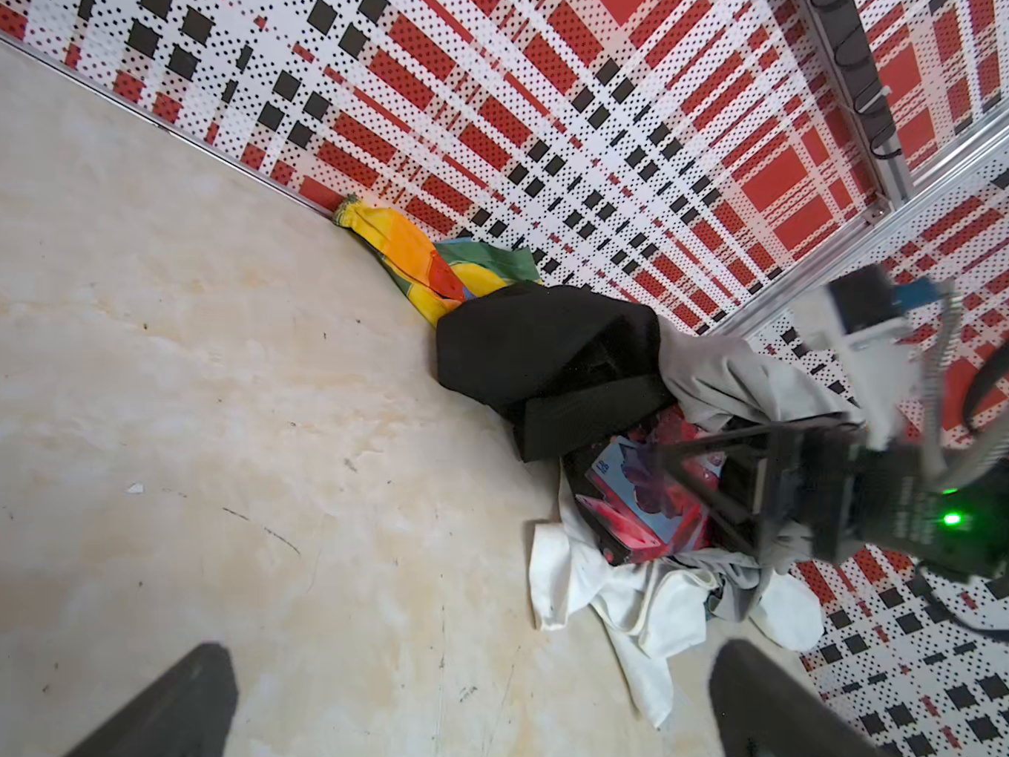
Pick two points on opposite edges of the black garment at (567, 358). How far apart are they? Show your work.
True span ≈ 18.8 cm
Edges: (467, 395), (658, 325)
Apparent span = sqrt((658 - 467)^2 + (395 - 325)^2) = 203 px
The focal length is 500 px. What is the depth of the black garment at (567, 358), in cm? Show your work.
Depth = focal length * true span / apparent span = 500 * 18.8 / 203 = 46.3 cm
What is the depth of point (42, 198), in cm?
30.3
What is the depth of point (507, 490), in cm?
44.7
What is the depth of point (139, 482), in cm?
24.6
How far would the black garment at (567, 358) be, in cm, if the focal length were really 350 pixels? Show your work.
Depth = focal length * true span / apparent span = 350 * 18.8 / 203 = 32.4 cm
